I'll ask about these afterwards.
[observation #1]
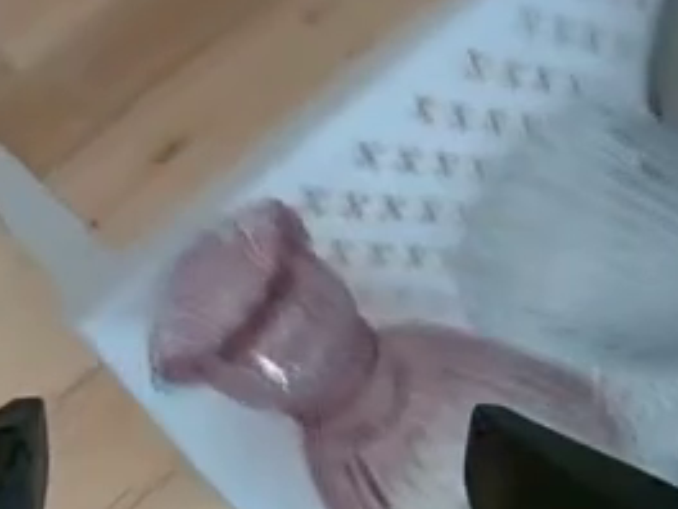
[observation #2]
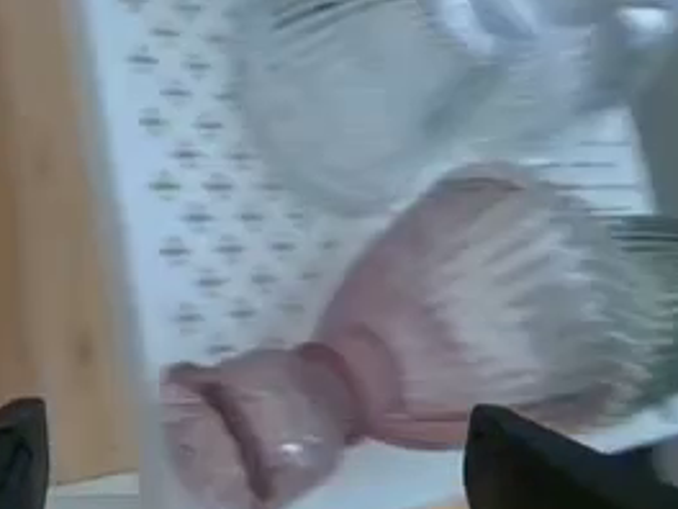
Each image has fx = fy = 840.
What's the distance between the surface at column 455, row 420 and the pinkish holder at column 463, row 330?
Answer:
0.7 in
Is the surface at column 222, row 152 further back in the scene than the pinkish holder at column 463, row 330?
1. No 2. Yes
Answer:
2.
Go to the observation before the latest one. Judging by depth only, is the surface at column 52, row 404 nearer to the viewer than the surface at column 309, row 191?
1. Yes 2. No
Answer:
2.
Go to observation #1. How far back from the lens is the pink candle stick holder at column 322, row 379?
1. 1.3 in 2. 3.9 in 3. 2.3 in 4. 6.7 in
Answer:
4.
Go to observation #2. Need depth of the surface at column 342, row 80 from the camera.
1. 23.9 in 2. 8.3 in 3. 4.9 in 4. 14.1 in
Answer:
2.
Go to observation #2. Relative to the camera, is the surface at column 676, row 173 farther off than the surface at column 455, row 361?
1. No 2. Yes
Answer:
2.
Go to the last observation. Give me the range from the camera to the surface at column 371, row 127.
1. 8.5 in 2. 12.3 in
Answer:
1.
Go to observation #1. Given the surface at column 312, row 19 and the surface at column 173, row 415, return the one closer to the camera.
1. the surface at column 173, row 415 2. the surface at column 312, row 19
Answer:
1.
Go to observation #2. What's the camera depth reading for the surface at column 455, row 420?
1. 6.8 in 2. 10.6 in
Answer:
1.
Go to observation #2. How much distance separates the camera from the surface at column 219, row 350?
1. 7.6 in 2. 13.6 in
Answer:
1.
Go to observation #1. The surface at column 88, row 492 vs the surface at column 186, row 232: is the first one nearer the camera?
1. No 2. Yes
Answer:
1.
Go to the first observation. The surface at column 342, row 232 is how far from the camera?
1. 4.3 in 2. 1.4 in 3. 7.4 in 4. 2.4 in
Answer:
3.
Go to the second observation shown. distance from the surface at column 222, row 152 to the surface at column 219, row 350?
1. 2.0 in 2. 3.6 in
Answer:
1.
